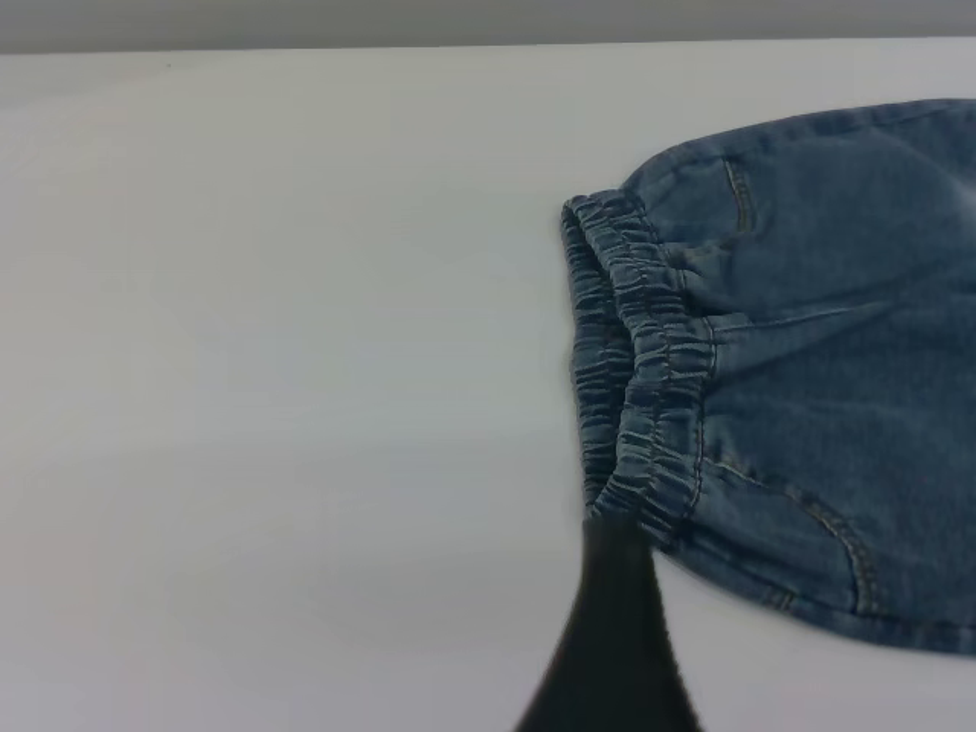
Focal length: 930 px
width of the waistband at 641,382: 7.5 centimetres
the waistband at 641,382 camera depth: 49.5 centimetres
